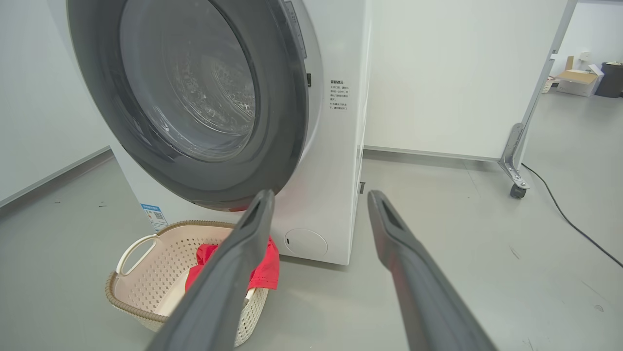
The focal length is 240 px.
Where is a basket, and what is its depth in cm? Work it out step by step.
Pixel: (139, 288)
Edges: (126, 312), (193, 221)
Span in pixels = sqrt((193 - 126)^2 + (312 - 221)^2) = 113 px
True span ≈ 21.2 cm
Depth = focal length * true span / span in pixels = 240 * 21.2 / 113 = 45.0 cm
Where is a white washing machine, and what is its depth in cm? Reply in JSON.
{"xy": [226, 79], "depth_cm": 42.0}
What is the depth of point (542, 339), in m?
0.442
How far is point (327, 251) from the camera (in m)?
0.555
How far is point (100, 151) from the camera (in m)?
1.068
